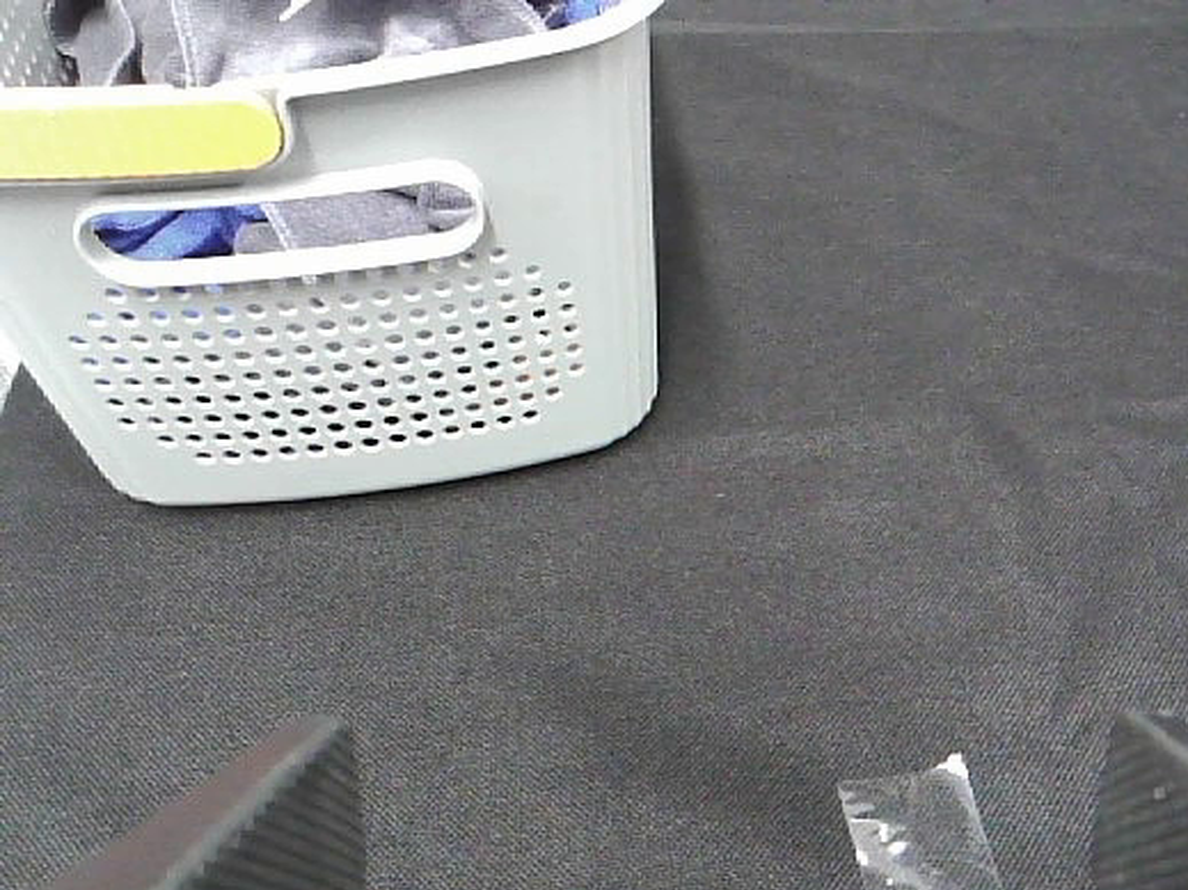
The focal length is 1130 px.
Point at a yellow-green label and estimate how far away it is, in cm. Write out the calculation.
Position in the image: (138, 138)
Edge pixels: (141, 88), (141, 179)
Size in the image = 179 − 88 = 91 px
True size ≈ 2.5 cm
Depth = focal length × true size / size in the image = 1130 × 2.5 / 91 = 31.0 cm
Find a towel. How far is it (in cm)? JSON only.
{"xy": [323, 35], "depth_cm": 46.8}
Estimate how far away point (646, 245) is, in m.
0.417
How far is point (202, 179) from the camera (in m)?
0.331
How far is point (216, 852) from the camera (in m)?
0.089
